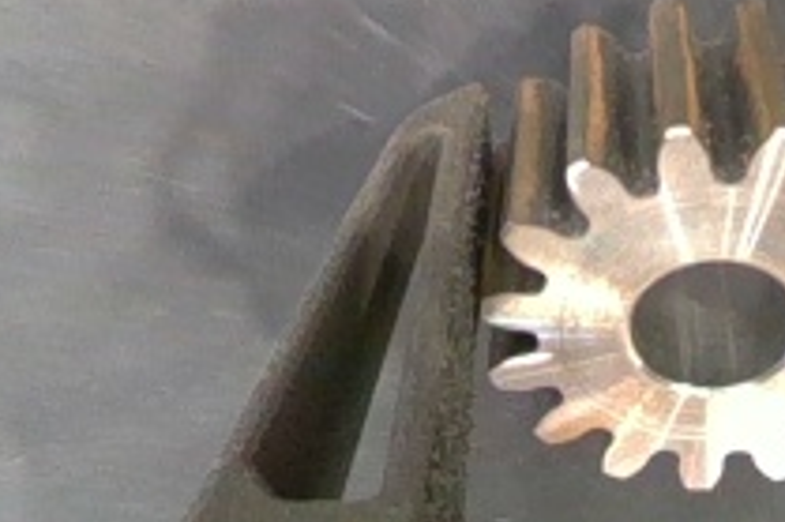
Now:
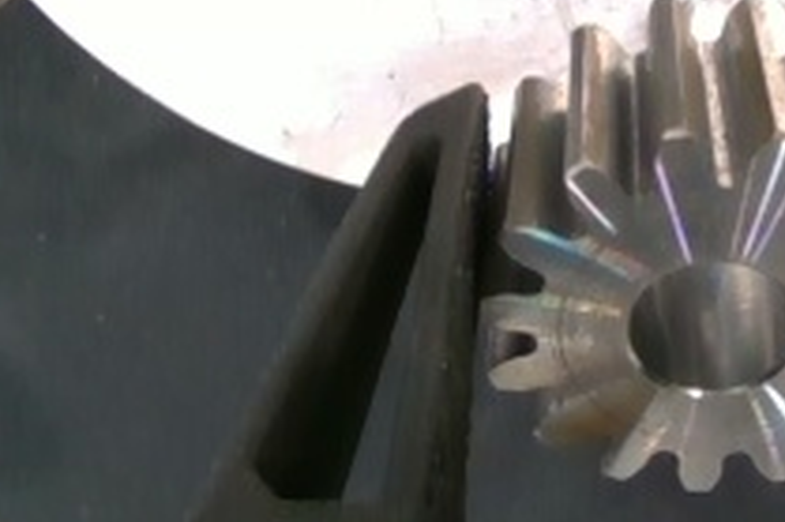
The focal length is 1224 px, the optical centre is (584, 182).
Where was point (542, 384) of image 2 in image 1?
on the gripper
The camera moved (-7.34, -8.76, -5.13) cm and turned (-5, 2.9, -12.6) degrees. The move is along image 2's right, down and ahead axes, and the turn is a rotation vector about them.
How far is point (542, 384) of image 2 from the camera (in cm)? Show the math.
Same point in image 1: it moves with the camera, so can't triangulate
Depth ~ 11.1 cm
